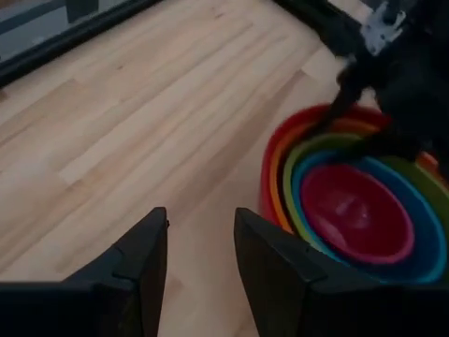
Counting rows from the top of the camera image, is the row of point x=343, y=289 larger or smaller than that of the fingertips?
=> The row number is larger for point x=343, y=289.
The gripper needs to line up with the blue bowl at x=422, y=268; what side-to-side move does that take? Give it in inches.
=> About 8.5 in to the right, I think.
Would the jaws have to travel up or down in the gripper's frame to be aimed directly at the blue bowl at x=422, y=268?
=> The gripper should go down.
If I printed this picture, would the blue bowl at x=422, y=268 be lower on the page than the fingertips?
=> Yes.
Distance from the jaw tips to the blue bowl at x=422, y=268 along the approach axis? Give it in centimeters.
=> Around 13.6 cm forward.
